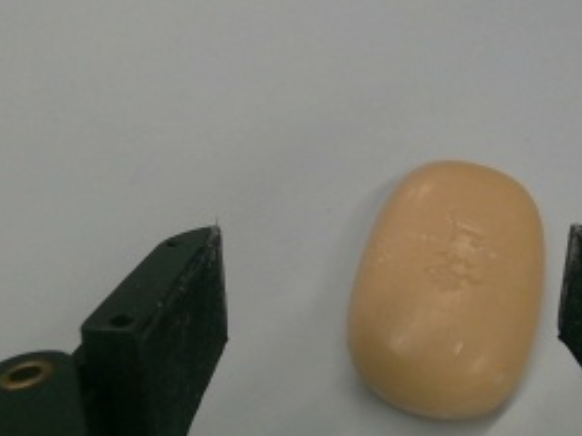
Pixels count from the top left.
1. How far into the scene is the surface at (39, 80), counting from the camera? Report lengths in centimetres.
26.2 centimetres
2. What's the 3D distance the surface at (39, 80) to the surface at (439, 185)? Report lengths in centimetres.
20.0 centimetres
3. What's the range from the camera to the surface at (128, 68)? Report lengths in centimetres.
26.2 centimetres
4. Tell which is farther away: the surface at (180, 123) or the surface at (439, 185).
the surface at (180, 123)
5. How far is it from the surface at (37, 171) over to the surface at (128, 68)? Report lengths in centimetres.
7.0 centimetres
6. How far into the scene is the surface at (37, 171), counting from the camera? Report lengths in centimetres.
22.6 centimetres
7. Tell me the distance from the viewpoint to the surface at (221, 374). Report lengths in centimetres.
16.7 centimetres
8. Distance of the surface at (379, 420) from the lens? Report lengths in centimetres.
15.3 centimetres
